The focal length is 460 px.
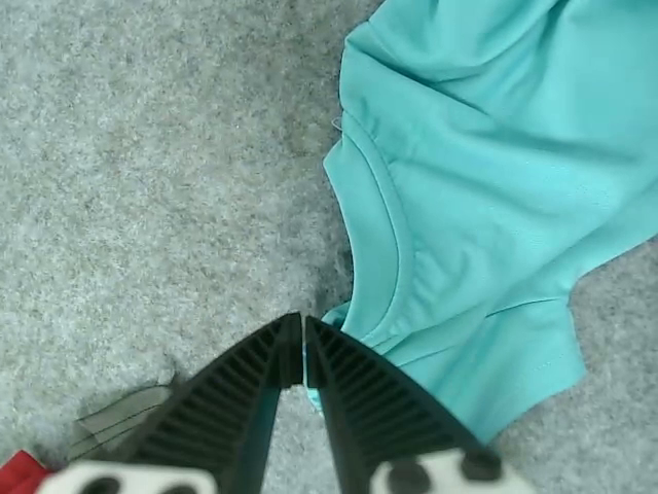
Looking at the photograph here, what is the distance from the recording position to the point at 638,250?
22.5 centimetres

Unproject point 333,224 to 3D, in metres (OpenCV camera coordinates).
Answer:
(0.003, -0.012, 0.239)

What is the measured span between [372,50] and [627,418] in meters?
0.223

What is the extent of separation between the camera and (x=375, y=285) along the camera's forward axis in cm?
21.4

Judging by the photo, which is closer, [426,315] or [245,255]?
[426,315]

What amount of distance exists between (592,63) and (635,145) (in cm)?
3.9

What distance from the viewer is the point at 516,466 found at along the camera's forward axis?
248 millimetres

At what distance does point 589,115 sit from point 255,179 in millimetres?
155

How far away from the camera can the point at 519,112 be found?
0.687ft

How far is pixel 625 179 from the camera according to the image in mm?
192

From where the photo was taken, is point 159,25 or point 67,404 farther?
point 67,404

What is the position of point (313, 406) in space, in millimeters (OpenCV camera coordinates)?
(-8, 87, 255)

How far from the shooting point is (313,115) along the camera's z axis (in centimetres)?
23.2

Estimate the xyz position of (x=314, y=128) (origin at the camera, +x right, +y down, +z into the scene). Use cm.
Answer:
(-0.7, -6.0, 23.2)

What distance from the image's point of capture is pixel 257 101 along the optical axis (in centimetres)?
23.4

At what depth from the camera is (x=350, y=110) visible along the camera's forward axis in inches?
8.53

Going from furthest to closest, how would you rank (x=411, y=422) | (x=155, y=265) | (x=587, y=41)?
1. (x=155, y=265)
2. (x=587, y=41)
3. (x=411, y=422)

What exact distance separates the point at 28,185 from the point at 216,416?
0.743ft

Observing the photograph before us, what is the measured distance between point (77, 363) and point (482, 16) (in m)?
0.274

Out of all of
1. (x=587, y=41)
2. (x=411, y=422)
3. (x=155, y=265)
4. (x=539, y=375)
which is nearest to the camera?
(x=411, y=422)

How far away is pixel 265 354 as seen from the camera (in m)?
0.114

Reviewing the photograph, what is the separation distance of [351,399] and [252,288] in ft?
0.521
